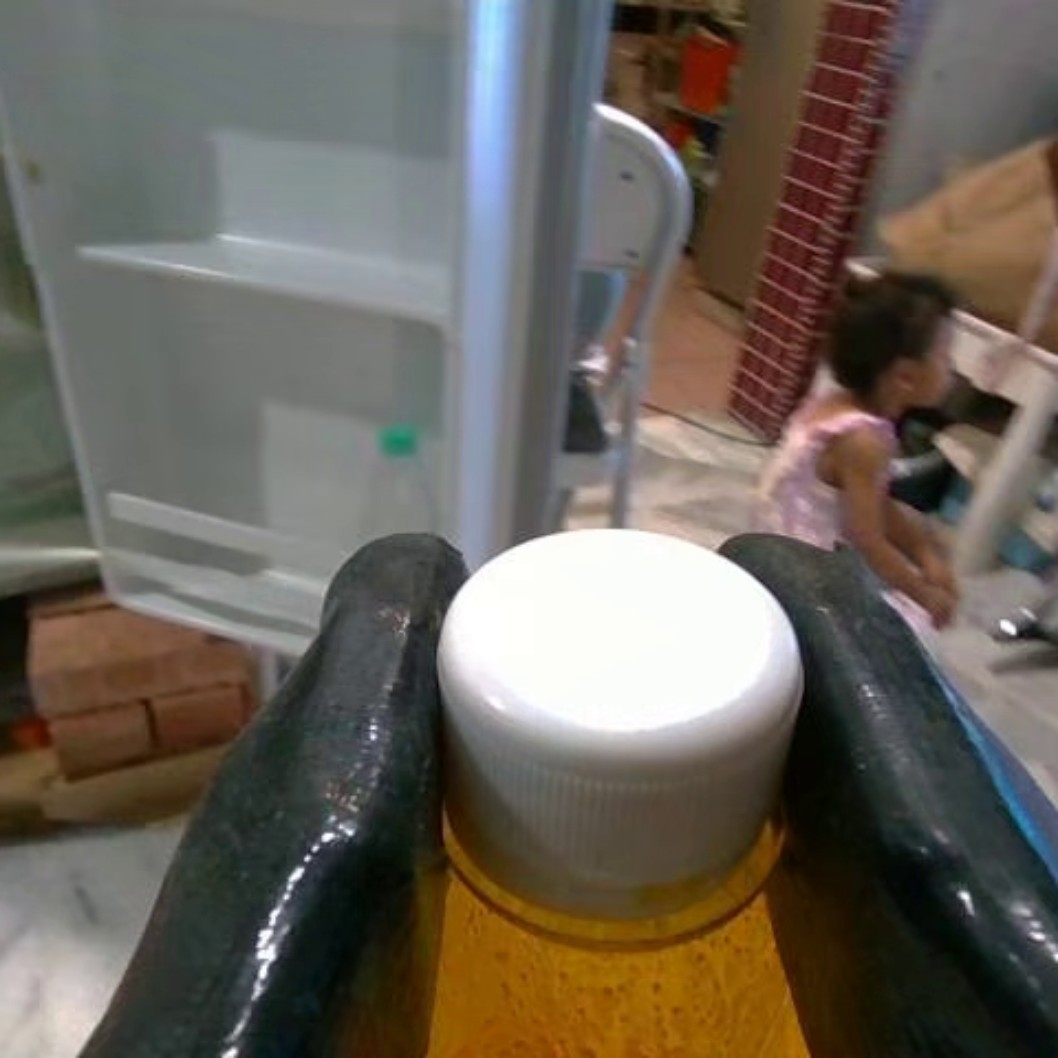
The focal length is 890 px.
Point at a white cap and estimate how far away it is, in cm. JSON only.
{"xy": [624, 673], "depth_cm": 6.7}
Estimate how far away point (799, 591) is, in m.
0.080
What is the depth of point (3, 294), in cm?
91.9
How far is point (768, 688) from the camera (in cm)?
6.7
